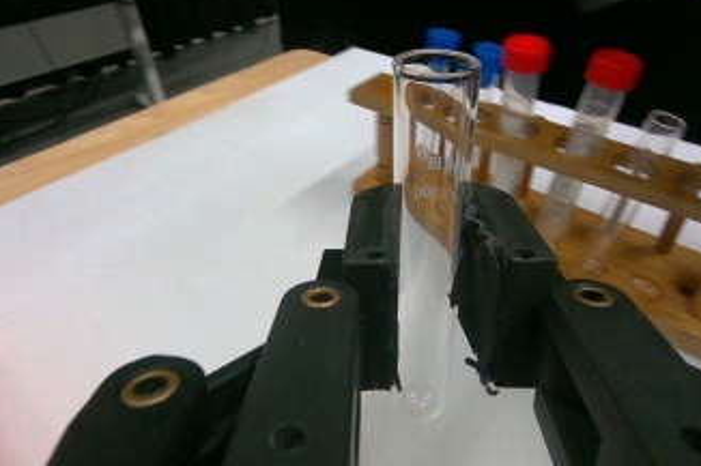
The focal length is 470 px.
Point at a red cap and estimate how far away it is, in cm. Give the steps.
Position in the image: (613, 69)
Opposite edges: (590, 59), (637, 79)
Size in pixels = √((637 − 590)² + (79 − 59)²) = 51 px
Real size ≈ 2.2 cm
Depth = focal length × real size ÷ size in pixels = 470 × 2.2 ÷ 51 = 20.3 cm
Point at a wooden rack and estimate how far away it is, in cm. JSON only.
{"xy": [684, 284], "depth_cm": 25.9}
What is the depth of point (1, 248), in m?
0.301
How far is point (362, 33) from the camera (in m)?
1.278
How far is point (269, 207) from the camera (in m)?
0.335
